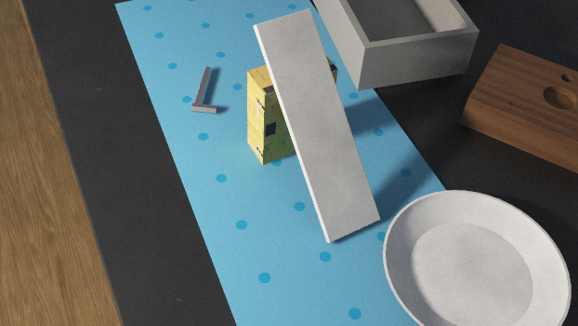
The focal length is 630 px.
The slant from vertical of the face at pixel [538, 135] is 0°.
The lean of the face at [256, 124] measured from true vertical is 0°.
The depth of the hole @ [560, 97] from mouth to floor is 8 mm.
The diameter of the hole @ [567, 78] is 12 mm.
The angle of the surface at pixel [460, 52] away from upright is 0°.
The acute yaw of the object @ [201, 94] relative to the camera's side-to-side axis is 84°.
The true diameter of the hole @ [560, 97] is 32 mm.
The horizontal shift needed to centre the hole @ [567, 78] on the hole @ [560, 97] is 32 mm.
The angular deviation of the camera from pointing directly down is 40°.
